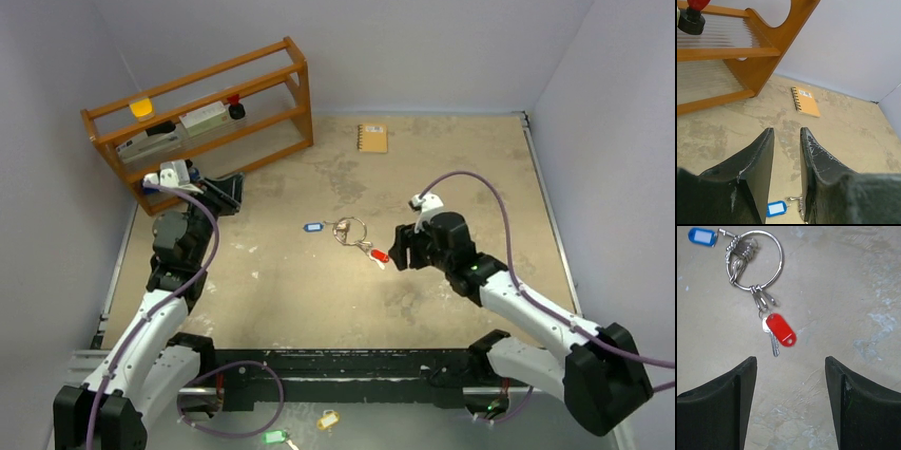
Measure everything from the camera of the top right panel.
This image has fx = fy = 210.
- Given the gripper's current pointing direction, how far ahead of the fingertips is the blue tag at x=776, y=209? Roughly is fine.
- Approx. 2 cm.
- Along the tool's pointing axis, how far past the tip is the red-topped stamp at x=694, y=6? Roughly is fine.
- About 23 cm along the axis.
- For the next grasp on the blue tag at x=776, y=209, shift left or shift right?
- Hmm, left.
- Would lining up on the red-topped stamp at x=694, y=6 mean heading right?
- Nope.
